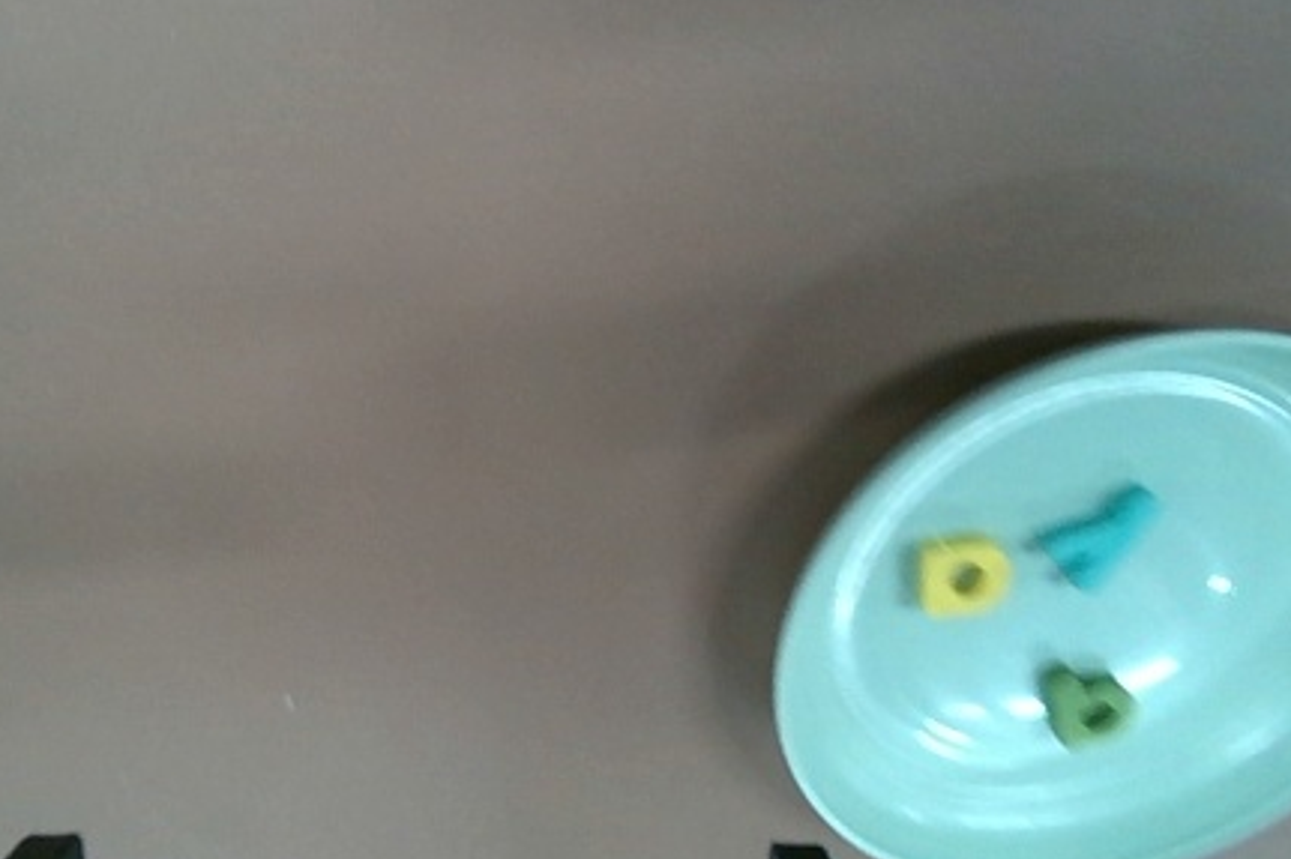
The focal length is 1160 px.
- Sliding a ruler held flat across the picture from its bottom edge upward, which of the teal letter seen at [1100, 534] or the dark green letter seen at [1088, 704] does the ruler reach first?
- the dark green letter
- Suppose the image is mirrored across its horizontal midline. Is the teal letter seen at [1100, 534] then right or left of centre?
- right
